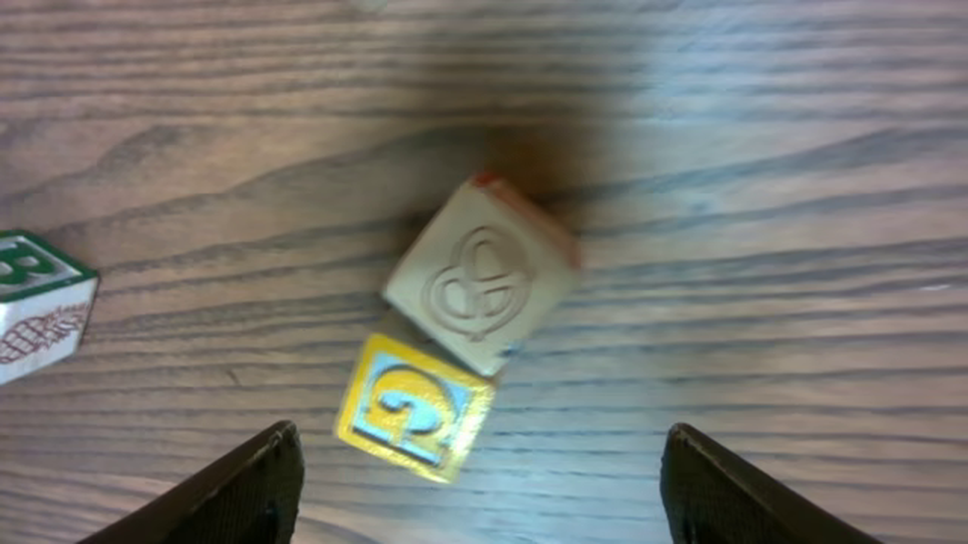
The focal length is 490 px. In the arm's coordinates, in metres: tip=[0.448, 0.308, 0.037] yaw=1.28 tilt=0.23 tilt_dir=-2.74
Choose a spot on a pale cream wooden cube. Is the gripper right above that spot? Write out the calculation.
Pale cream wooden cube: pixel (489, 269)
Going straight down, the gripper lands at: (501, 362)
Gap right in the picture ≈ 0.000 m
Gap up in the picture ≈ 0.034 m
Picture right, in the arm's axes = (cos(yaw), sin(yaw)) = (cos(1.28), sin(1.28)) = (0.287, 0.958)
Picture up, in the arm's axes = (-sin(yaw), cos(yaw)) = (-0.958, 0.287)
Move = gap right × picture right + gap up × picture up = 0.000 × (0.287, 0.958) + 0.034 × (-0.958, 0.287) = (-0.033, 0.010) m
Goal = tip + move = (0.448, 0.308) + (-0.033, 0.010) = (0.415, 0.318) m
Length of the move = √((-0.033)² + 0.010²) = 0.034 m
Lined up (within 0.02 m)? 0.034 ≥ 0.02, so no
